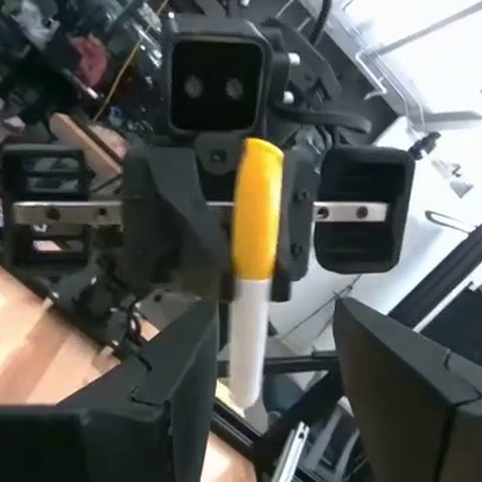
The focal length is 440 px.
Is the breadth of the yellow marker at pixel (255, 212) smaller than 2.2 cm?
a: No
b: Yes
b
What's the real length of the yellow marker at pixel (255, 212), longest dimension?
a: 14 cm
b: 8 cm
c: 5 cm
b
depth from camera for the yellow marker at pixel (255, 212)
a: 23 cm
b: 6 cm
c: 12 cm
c
